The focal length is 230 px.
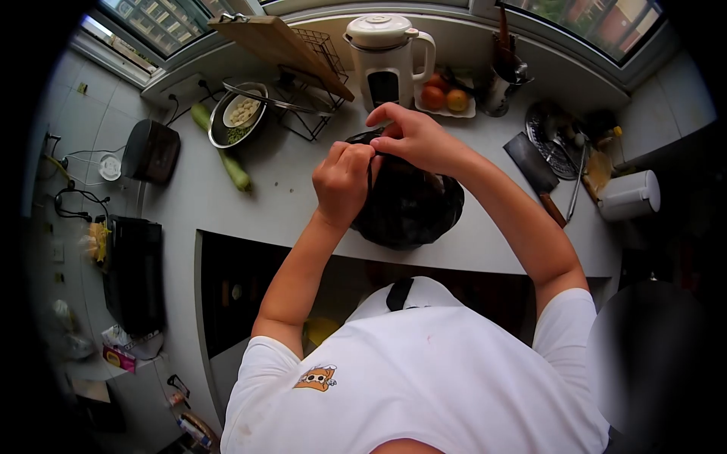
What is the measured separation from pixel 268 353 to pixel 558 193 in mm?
801

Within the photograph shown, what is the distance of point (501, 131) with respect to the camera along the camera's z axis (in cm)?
58.1

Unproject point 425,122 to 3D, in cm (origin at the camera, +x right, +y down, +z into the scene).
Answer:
(5.6, -11.9, 24.9)

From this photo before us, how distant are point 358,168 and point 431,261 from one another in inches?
13.72

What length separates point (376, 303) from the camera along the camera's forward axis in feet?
1.350

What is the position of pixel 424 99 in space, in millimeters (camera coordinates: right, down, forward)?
(131, -347, 566)

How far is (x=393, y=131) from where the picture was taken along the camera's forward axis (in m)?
0.298

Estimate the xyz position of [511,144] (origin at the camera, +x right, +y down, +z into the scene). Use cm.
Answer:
(39.4, -23.7, 57.3)

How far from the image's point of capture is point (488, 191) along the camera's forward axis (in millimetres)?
248

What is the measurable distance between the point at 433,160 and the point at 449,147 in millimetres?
23

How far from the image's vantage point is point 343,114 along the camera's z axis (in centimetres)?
62.9

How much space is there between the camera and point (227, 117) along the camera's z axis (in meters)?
0.621

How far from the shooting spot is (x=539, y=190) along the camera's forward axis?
55.0cm

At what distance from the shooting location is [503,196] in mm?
239

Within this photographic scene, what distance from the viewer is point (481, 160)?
0.240 m

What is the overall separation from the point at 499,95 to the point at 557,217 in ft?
1.255

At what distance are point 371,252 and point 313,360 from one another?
331 millimetres

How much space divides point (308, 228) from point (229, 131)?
643 mm
